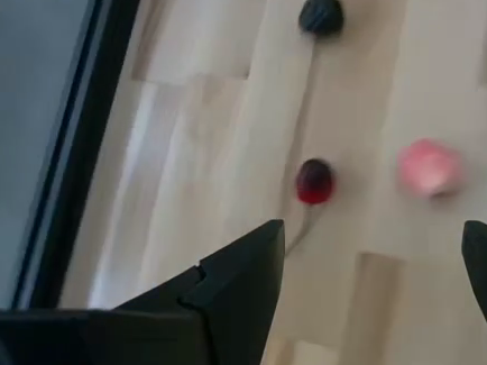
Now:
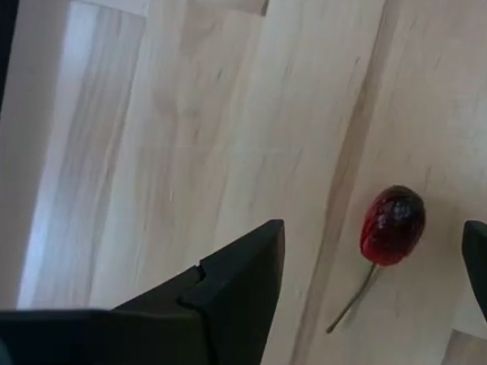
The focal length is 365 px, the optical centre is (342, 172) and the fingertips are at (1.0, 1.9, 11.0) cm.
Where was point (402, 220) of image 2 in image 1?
[316, 173]
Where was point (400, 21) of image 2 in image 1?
[319, 76]
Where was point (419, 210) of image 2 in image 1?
[329, 169]
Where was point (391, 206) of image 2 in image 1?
[309, 167]
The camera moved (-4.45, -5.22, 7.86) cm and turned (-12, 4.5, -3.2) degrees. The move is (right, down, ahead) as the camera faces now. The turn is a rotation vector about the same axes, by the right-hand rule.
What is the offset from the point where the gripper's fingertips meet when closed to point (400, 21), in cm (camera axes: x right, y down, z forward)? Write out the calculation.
In image 1: (319, 76)
Lens distortion: small
Without the rotation = (319, 76) rotated by (12, -4.5, 3.2) degrees = (295, -15)
Disparity in x = 295 - 400 = -105 px
Pixels from centre = 295 - 342 = -47 px
Depth = (focal length × move right - pixels from centre × move ahead) / disparity = (365 × (-4.45) - (-47) × 7.86) / (-105) = (-1624.25 - (-369.42)) / (-105) = -1254.83 / (-105) = 12.0 cm
Right of the camera = (x - centre x) × depth / focal length = (400 - 342) × 12.0 / 365 = 1.9 cm
Down from the camera = (y - centre y) × depth / focal length = (21 - 172) × 12.0 / 365 = -5.0 cm
Offset = (right, down, depth) - fingertips = (1.9, -5.0, 12.0) - (1.0, 1.9, 11.0) = (0.9, -6.9, 1.0) cm
If I closed now, would that point be between the fingertips? no
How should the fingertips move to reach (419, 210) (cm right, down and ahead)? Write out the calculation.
In image 1: (329, 169)
Lens distortion: small
Without the rotation = (329, 169) rotated by (12, -4.5, 3.2) degrees = (302, 89)
Disparity in y = 89 - 210 = -121 px
Pixels from centre = 89 - 172 = -83 px
Depth = (focal length × move down - pixels from centre × move ahead) / disparity = (365 × (-5.22) - (-83) × 7.86) / (-121) = (-1905.3 - (-652.38)) / (-121) = -1252.92 / (-121) = 10.4 cm
Right of the camera = (x - centre x) × depth / focal length = (419 - 342) × 10.4 / 365 = 2.2 cm
Down from the camera = (y - centre y) × depth / focal length = (210 - 172) × 10.4 / 365 = 1.1 cm
Offset = (right, down, depth) - fingertips = (2.2, 1.1, 10.4) - (1.0, 1.9, 11.0) = (1.2, -0.8, -0.6) cm
If I closed now, would that point be between the fingertips? yes
